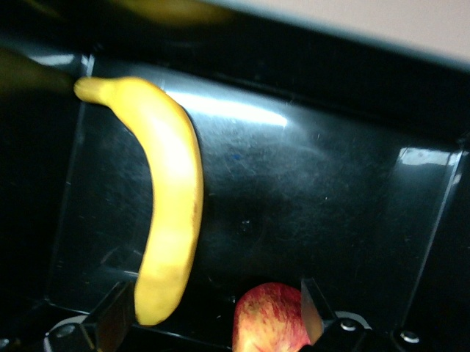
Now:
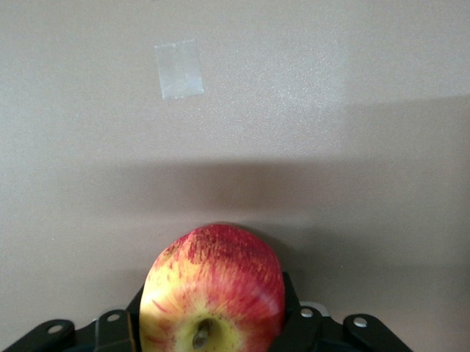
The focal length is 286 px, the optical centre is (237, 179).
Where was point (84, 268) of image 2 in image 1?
out of view
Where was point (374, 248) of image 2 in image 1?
out of view
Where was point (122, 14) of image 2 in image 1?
out of view
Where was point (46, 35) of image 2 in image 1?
out of view
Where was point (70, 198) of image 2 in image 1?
out of view
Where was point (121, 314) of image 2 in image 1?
on the gripper
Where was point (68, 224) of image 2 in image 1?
out of view
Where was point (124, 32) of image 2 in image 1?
out of view
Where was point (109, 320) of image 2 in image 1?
on the gripper
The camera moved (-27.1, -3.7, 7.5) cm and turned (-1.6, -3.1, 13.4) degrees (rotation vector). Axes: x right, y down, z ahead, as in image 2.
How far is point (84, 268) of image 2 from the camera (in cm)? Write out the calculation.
Same point in image 1: out of view, so can't triangulate
Depth ≈ 17.4 cm
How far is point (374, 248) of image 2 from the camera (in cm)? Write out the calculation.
Same point in image 1: out of view, so can't triangulate
Depth ≈ 16.5 cm
